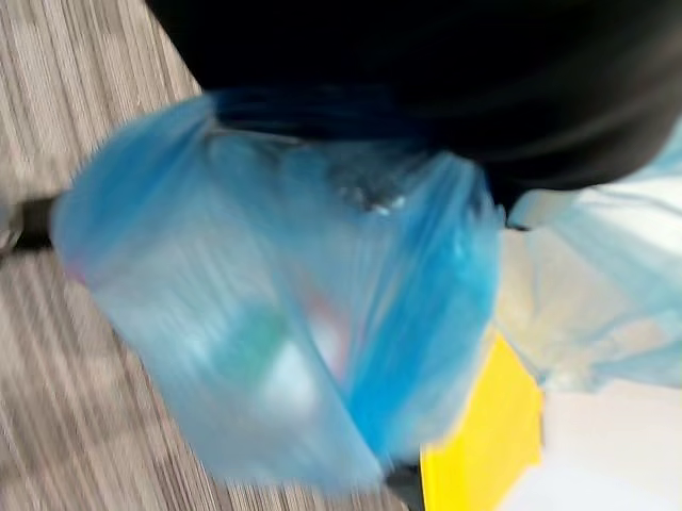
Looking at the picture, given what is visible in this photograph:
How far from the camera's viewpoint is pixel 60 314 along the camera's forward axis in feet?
1.466

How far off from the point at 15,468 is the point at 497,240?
0.638m

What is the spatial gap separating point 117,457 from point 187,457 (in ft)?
0.348

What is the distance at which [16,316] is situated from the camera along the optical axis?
416mm

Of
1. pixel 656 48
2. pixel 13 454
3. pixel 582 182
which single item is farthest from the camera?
pixel 13 454

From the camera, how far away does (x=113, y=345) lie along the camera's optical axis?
0.488m

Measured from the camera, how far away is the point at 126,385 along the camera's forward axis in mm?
497

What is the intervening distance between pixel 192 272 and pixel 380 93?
7.8 centimetres

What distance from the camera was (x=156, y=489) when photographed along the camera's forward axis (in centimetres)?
52.0

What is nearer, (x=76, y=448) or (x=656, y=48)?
(x=656, y=48)

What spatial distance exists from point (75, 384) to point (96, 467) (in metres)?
0.129

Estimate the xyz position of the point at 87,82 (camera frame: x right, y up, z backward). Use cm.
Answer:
(-38.9, 26.6, -47.4)

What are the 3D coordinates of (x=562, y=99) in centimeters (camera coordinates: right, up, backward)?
(3.3, 2.6, -5.1)

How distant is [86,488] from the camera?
46.0 centimetres

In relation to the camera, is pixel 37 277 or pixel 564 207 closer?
pixel 564 207

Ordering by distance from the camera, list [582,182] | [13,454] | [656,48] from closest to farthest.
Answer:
[656,48], [582,182], [13,454]

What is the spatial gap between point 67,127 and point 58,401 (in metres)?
0.385

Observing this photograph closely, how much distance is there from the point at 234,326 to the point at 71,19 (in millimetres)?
632

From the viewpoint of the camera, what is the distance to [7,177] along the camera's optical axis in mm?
414

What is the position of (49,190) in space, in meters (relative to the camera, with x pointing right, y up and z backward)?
(-0.415, 0.101, -0.442)

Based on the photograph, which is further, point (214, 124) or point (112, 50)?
point (112, 50)

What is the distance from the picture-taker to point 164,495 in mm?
528

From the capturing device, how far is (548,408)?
587 mm
